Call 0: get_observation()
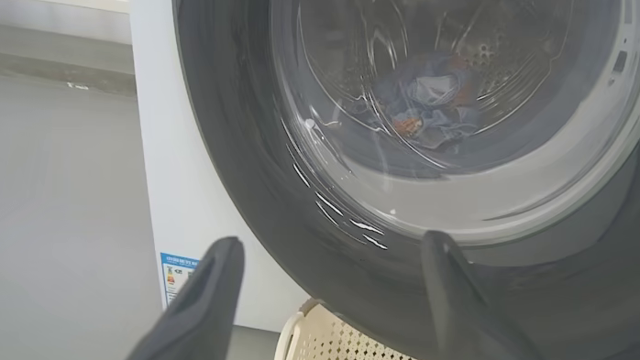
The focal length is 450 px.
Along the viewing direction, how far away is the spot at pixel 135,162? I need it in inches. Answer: 40.9 in
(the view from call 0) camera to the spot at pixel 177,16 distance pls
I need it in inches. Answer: 16.5 in
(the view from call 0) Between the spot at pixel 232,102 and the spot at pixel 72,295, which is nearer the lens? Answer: The spot at pixel 232,102
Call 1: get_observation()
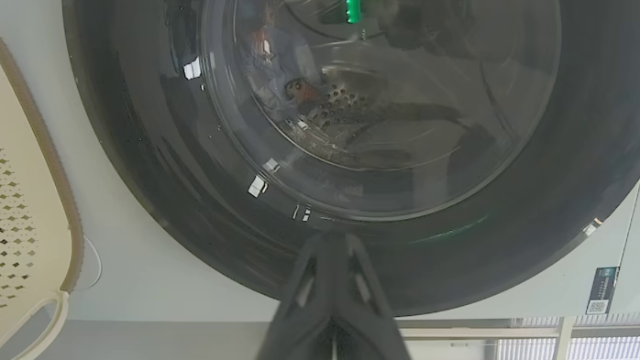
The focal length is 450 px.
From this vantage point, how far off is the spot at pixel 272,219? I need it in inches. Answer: 17.1 in
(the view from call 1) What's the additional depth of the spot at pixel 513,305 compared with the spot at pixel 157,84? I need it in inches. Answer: 3.7 in
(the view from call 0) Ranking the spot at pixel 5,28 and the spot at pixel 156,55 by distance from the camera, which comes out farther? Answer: The spot at pixel 5,28
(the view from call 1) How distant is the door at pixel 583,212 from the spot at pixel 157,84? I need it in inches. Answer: 14.9 in
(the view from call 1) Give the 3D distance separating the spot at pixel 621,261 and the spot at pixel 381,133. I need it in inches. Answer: 11.2 in
